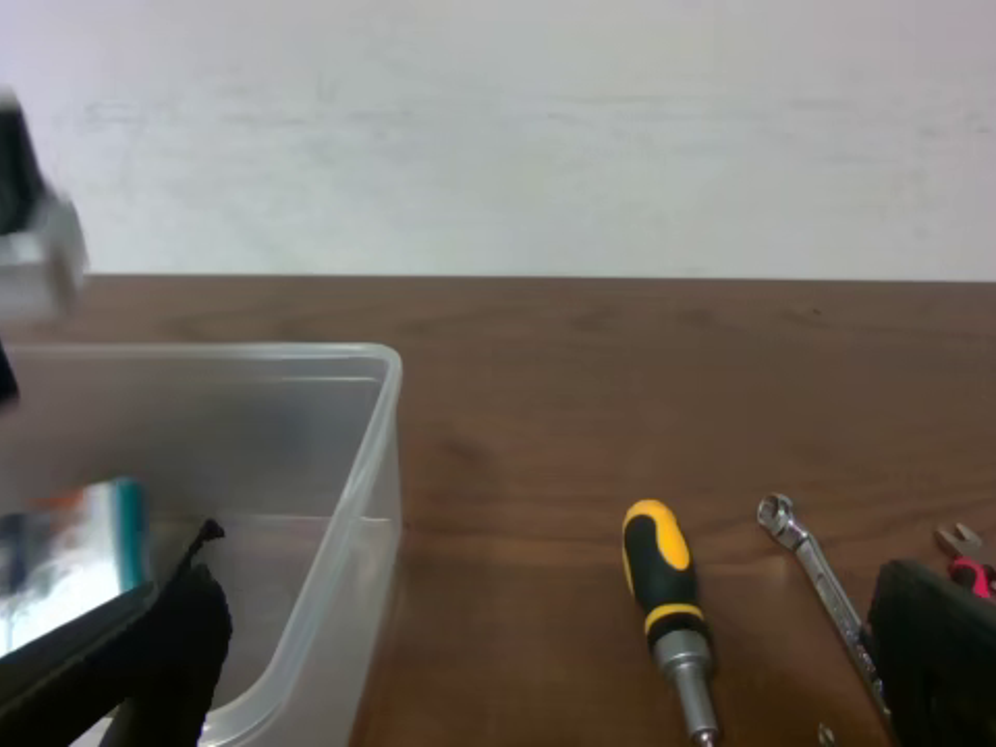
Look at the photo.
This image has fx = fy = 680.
| hand lateral shift for the container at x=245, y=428 | 13.9 cm to the left. |
| the screwdriver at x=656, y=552 lateral side relative to the gripper | Right. |
| fingertip-to-metal wrench lateral offset | 11.7 cm to the right. |
| estimated depth of the metal wrench | 33.9 cm. |
